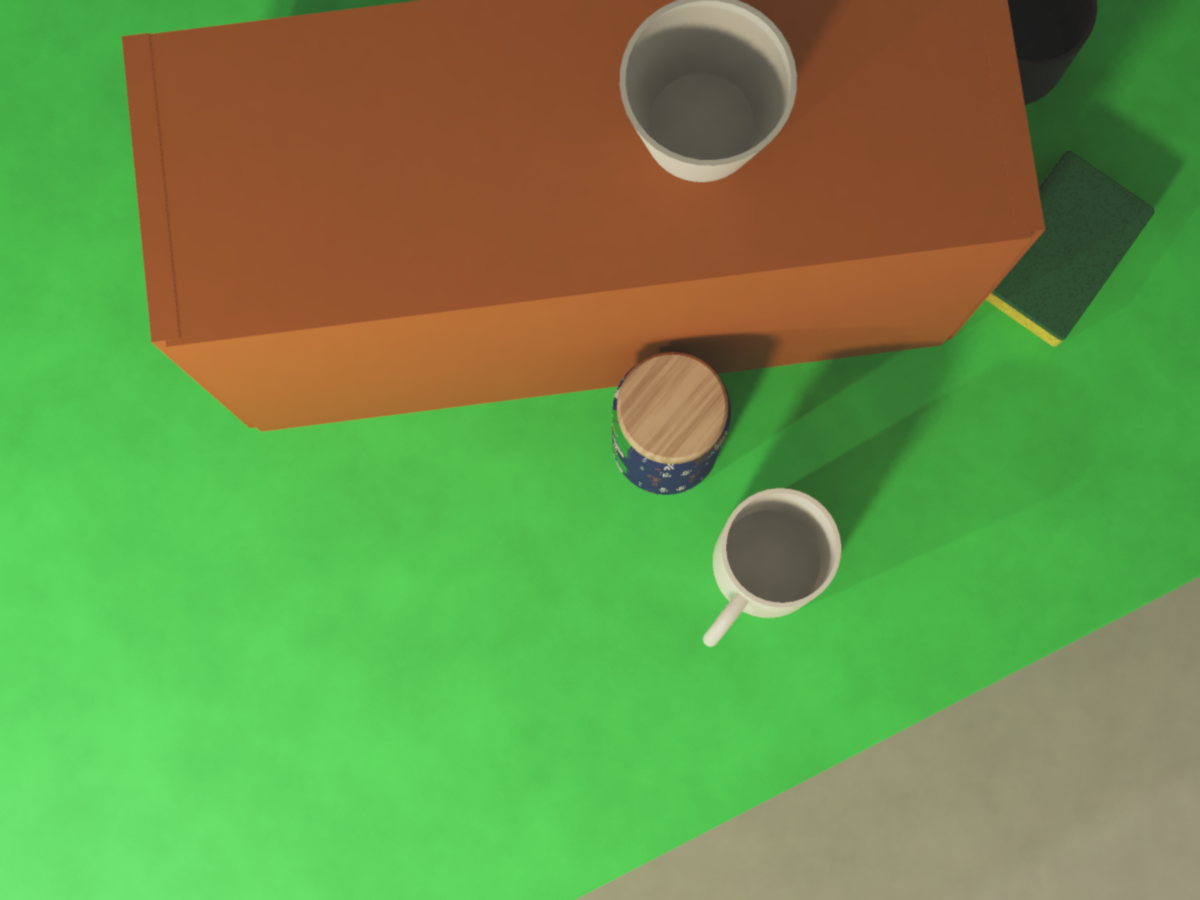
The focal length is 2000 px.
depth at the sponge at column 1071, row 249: 1.37 m
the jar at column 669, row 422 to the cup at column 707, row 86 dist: 0.22 m
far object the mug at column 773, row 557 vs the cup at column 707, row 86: The mug
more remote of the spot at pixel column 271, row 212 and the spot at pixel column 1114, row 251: The spot at pixel column 1114, row 251
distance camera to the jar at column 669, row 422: 1.23 m
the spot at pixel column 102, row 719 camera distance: 1.35 m
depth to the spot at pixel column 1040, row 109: 1.41 m
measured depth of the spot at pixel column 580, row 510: 1.37 m
